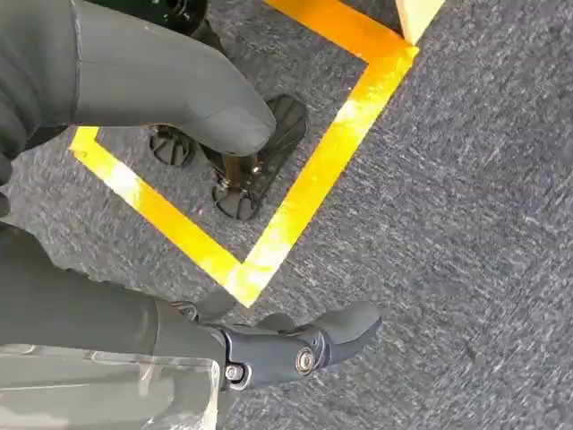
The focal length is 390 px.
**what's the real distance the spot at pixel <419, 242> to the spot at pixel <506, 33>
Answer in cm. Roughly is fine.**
34

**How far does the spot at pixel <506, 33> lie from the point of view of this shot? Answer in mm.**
589

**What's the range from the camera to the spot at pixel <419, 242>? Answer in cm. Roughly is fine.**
63

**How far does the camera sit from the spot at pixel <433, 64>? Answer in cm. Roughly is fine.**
62

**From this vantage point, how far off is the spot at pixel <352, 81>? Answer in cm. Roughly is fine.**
67

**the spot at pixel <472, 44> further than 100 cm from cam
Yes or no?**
no

